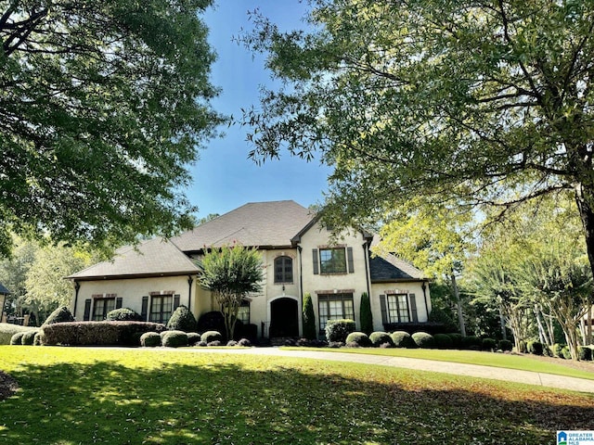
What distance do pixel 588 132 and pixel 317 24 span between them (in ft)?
15.7

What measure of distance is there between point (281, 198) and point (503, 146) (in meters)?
22.5

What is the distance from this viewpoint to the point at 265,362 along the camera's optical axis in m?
10.9

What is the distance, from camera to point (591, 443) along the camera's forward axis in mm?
5371

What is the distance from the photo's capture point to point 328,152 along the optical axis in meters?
6.60

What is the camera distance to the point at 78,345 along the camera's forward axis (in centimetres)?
1603

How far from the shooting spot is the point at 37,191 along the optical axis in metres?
8.89

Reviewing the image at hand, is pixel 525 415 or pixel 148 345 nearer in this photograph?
pixel 525 415

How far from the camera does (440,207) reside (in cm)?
832

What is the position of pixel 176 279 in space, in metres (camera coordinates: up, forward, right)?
(-3.20, 20.94, -6.73)

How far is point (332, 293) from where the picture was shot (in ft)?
69.3

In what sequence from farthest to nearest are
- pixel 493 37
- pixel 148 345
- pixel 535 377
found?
1. pixel 148 345
2. pixel 535 377
3. pixel 493 37

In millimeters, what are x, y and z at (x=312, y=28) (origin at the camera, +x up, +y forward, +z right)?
(3585, 6895, 282)

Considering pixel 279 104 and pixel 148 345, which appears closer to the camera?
pixel 279 104

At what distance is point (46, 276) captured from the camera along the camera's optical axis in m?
33.5

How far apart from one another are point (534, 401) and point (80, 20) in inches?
488

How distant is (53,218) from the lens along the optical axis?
9234 mm

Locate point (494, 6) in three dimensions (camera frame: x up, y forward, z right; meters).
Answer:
(3.11, 5.37, 2.83)

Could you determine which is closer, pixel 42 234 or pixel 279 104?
pixel 279 104

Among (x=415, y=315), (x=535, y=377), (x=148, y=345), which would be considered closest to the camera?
(x=535, y=377)

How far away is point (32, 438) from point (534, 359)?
1784 centimetres

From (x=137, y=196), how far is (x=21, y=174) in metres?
2.21

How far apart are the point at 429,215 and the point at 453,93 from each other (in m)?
4.58
